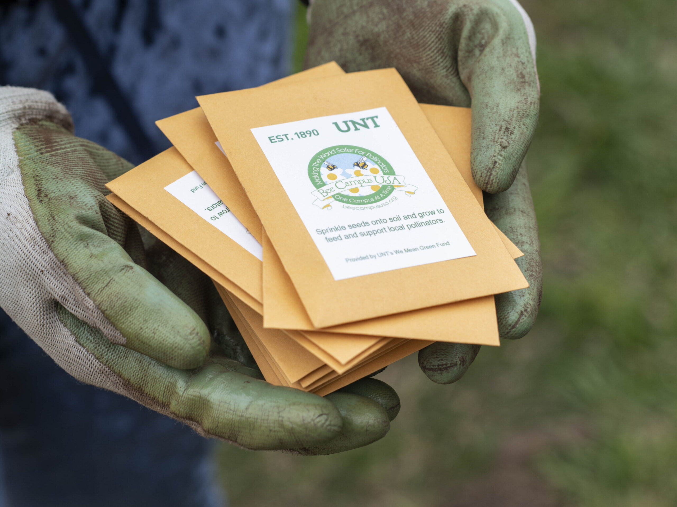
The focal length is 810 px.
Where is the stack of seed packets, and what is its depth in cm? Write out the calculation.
Pixel: (330, 221)
Edges: (161, 153), (526, 285)
Apparent size = √((526 − 161)² + (285 − 153)²) = 388 px
True size ≈ 14.5 cm
Distance = focal length × true size ÷ apparent size = 810 × 14.5 ÷ 388 = 30.3 cm
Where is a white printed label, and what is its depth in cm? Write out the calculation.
Pixel: (363, 193)
Edges: (269, 126), (446, 260)
Apparent size = √((446 − 269)² + (260 − 126)²) = 222 px
True size ≈ 8.4 cm
Distance = focal length × true size ÷ apparent size = 810 × 8.4 ÷ 222 = 30.6 cm
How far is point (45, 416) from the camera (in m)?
0.40
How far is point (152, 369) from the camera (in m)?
0.28
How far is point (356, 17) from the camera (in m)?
0.39
